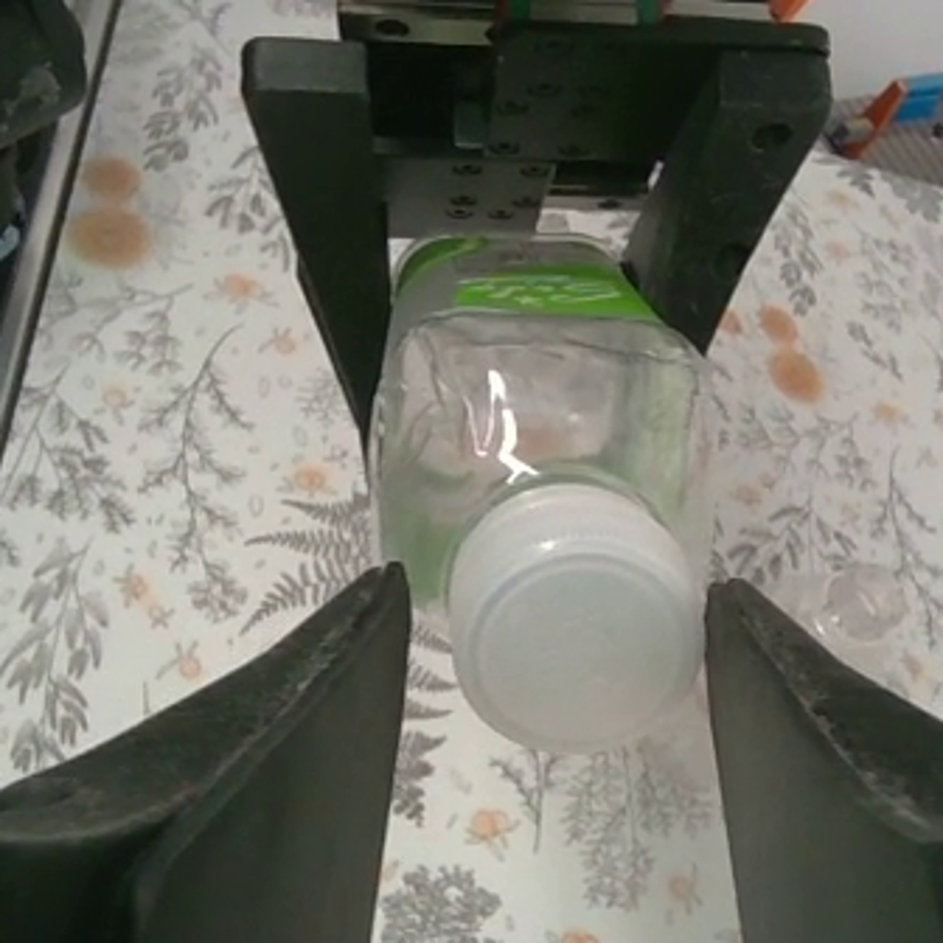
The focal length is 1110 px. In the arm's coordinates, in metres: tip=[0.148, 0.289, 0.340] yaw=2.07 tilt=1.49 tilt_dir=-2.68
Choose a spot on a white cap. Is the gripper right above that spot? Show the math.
White cap: pixel (576, 596)
Where the gripper would land: (553, 600)
Gap right in the picture ≈ -0.002 m
Gap up in the picture ≈ -0.006 m
Picture right, in the arm's axes = (cos(yaw), sin(yaw)) = (cos(2.07), sin(2.07)) = (-0.479, 0.878)
Picture up, in the arm's axes = (-sin(yaw), cos(yaw)) = (-0.878, -0.479)
Move = gap right × picture right + gap up × picture up = -0.002 × (-0.479, 0.878) + (-0.006) × (-0.878, -0.479) = (0.006, 0.001) m
New position = tip + move = (0.148, 0.289) + (0.006, 0.001) = (0.154, 0.290) m
Length of the move = √(0.006² + 0.001²) = 0.006 m
Lined up (within 0.02 m)? 0.006 < 0.02, so yes
